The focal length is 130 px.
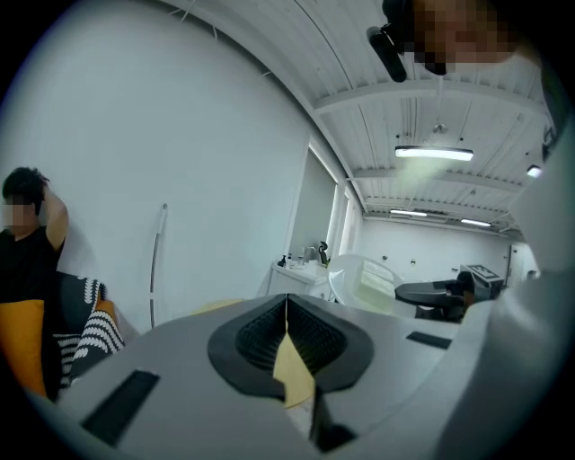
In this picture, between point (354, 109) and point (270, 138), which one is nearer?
point (270, 138)

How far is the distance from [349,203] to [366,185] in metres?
0.696

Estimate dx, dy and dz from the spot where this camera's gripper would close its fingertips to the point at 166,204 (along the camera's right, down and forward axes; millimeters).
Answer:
(-725, -200, 529)

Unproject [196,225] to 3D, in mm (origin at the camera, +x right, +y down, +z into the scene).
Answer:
(-606, -21, 798)

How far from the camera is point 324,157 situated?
218.0 cm

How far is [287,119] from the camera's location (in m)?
1.309

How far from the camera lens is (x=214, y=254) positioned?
0.917 metres

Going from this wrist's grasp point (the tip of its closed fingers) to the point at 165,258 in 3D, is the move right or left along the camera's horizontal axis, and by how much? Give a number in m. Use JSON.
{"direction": "left", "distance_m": 0.757}

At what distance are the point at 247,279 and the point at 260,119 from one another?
1505 millimetres

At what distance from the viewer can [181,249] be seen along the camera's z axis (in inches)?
28.99

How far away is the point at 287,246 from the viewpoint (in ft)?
5.129

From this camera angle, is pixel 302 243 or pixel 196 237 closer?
pixel 196 237

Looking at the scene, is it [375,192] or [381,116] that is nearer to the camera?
[381,116]

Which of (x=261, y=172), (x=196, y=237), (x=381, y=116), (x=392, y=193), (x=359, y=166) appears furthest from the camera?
(x=392, y=193)

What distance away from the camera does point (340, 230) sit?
10.262 feet

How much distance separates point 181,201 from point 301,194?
149.5cm

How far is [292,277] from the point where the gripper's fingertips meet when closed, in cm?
119.3

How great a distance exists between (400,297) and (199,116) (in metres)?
1.267

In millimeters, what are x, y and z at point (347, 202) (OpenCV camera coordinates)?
(1638, -739, 3567)

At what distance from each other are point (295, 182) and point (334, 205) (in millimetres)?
1766

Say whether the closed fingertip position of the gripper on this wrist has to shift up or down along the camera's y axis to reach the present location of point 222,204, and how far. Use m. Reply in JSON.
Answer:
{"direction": "up", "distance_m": 0.234}

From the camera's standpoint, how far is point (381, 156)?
217.4 cm

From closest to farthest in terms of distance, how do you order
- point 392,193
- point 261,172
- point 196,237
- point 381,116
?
1. point 196,237
2. point 261,172
3. point 381,116
4. point 392,193

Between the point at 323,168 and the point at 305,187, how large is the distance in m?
0.803

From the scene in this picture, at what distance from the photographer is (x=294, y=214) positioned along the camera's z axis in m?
1.607

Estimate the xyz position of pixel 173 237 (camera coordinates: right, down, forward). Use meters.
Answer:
(-0.703, 0.052, 0.692)

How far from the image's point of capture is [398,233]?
4.390 m
